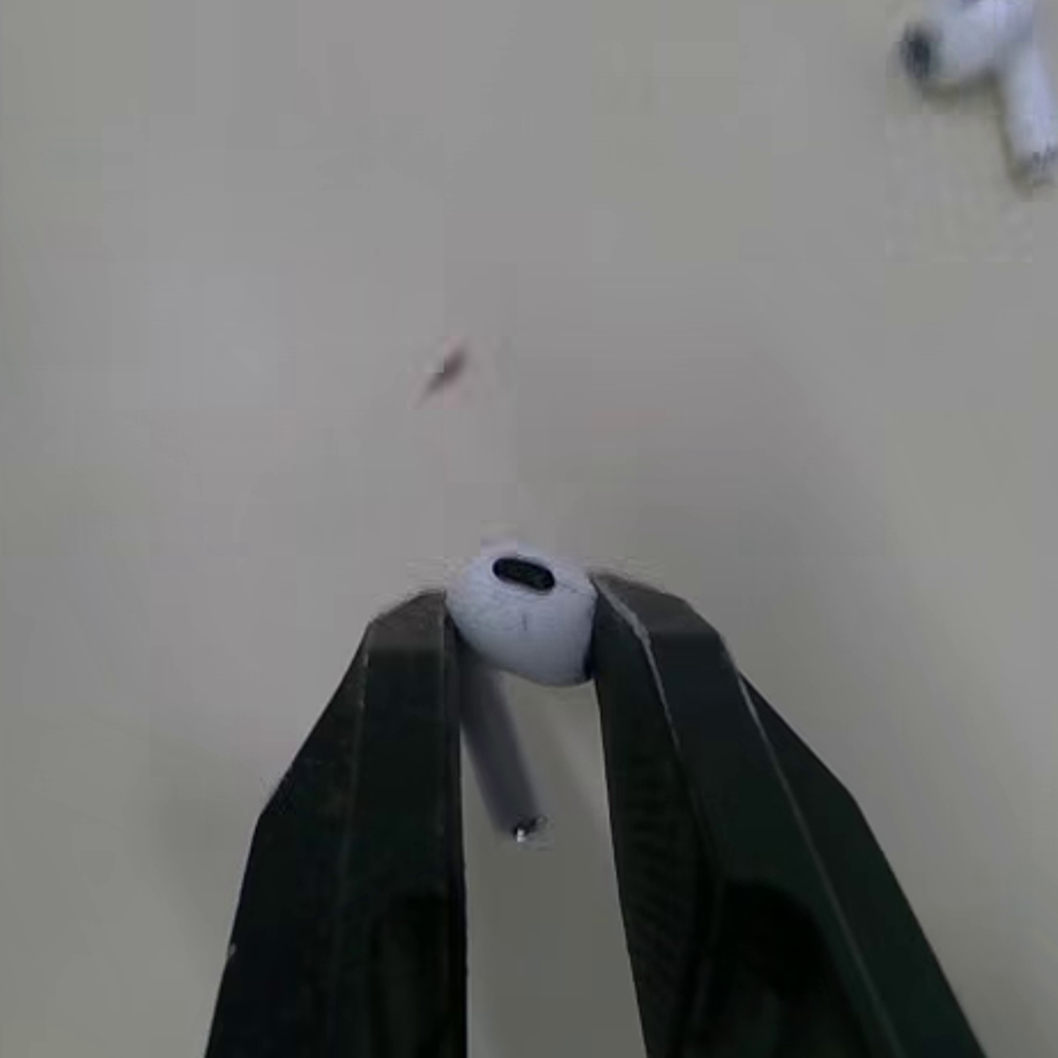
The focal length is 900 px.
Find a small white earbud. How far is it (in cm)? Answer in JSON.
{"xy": [523, 606], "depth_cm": 9.0}
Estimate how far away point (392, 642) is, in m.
0.08
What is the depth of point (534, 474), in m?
0.12
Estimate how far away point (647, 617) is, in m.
0.08
